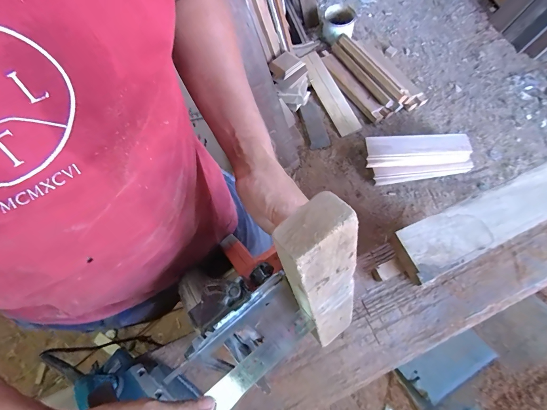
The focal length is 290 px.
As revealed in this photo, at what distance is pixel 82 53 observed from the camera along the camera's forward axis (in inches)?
6.90

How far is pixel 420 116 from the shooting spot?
1584 millimetres

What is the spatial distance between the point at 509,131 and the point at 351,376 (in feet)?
5.229

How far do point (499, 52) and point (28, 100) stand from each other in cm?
234.3

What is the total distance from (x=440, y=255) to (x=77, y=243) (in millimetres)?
553

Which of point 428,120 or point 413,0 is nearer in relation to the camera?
point 428,120

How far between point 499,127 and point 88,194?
190.2 cm

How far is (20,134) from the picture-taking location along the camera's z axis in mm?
184

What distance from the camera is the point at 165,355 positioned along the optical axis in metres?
0.514

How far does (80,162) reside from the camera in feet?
0.693

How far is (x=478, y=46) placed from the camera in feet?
5.957

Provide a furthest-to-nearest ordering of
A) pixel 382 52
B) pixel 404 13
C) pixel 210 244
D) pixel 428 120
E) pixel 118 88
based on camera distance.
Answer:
pixel 404 13 > pixel 382 52 > pixel 428 120 > pixel 210 244 > pixel 118 88

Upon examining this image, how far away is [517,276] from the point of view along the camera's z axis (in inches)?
22.83

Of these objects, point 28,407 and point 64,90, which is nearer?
point 64,90

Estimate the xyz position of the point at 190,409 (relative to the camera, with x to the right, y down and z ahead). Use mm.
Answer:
(-83, 206, 294)

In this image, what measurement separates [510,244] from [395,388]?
24.14 inches

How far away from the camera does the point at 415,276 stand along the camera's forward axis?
0.522 metres

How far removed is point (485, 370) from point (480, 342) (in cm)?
8.4

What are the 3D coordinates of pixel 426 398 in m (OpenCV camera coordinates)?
(0.458, 0.578, 0.874)

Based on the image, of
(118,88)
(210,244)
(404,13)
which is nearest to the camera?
(118,88)

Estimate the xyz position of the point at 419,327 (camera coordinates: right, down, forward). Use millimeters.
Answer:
(271, 227, 543)

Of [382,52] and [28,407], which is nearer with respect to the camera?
[28,407]

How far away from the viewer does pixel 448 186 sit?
1370mm
